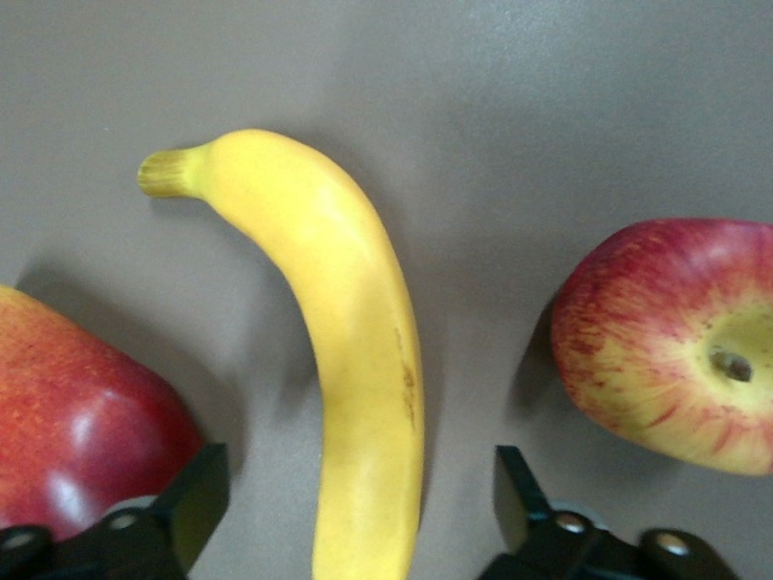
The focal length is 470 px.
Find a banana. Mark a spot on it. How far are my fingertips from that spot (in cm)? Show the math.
Where the fingertips would meet: at (360, 472), depth ≈ 16.4 cm
Banana: at (352, 364), depth ≈ 14.5 cm
Ahead = object depth - fingertip depth = 14.5 - 16.4 = -1.9 cm
Right of the fingertips ≈ -0.2 cm
Down from the fingertips ≈ -4.1 cm
Straight-line distance = sqrt(ahead^2 + right^2 + down^2) = sqrt((-1.9)^2 + (-0.2)^2 + (-4.1)^2) = 4.5 cm
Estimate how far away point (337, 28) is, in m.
0.175
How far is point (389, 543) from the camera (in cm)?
15.0
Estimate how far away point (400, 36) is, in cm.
17.3
